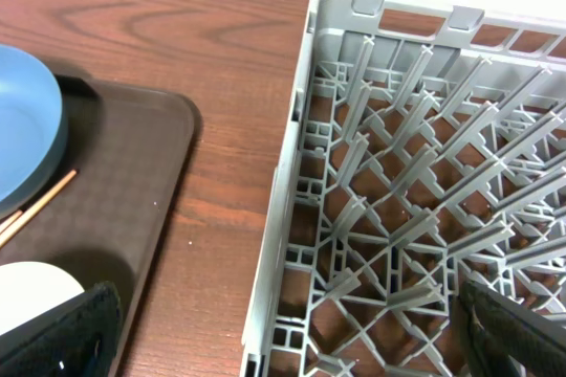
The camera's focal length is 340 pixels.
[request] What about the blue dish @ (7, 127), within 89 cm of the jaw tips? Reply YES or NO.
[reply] YES.
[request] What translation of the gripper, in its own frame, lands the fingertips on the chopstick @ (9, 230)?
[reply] Left: 24.5 cm / down: 9.1 cm / forward: 18.6 cm.
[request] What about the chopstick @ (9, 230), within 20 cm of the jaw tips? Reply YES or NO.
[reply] NO.
